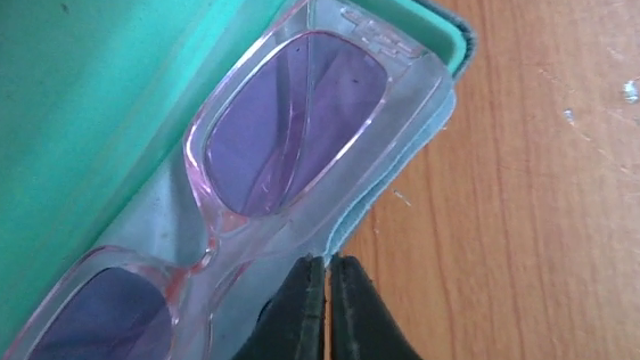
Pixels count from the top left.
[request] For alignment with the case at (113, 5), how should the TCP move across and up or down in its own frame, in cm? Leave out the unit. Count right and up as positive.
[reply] [-5.2, 5.3]
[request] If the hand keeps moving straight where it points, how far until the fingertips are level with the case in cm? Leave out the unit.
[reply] 3.7
